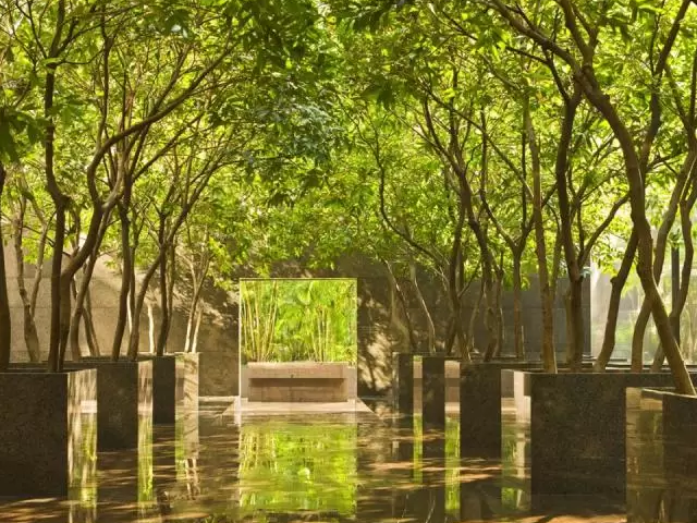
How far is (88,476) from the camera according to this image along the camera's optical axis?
11.6 metres

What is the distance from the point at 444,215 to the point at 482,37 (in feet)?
34.5

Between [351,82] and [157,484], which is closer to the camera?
[157,484]

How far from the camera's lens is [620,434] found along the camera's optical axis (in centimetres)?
1056

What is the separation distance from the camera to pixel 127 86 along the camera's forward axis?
46.3 feet

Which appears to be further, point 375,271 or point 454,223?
point 375,271

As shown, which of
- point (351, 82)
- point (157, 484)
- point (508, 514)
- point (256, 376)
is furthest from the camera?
point (256, 376)

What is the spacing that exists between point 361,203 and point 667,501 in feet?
40.9

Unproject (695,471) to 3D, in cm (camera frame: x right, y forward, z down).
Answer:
(171, 640, 103)

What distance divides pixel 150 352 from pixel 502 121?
13887mm

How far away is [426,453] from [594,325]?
1710 cm

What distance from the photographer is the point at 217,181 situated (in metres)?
20.5

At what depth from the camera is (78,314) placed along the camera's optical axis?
51.9 ft

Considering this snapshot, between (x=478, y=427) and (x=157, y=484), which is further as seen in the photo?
(x=478, y=427)

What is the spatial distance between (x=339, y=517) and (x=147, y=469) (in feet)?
13.2

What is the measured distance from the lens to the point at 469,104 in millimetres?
14151

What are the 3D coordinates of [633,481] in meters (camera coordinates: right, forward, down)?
(1.65, 7.51, 1.27)

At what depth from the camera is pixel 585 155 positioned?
1456cm

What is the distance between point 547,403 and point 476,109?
18.6 feet

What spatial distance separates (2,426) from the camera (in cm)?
1061

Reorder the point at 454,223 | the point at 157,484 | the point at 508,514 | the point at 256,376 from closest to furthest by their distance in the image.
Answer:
the point at 508,514, the point at 157,484, the point at 454,223, the point at 256,376

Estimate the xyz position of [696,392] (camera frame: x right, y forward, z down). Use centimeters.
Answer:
(212, 793, 80)

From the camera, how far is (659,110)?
10.5m
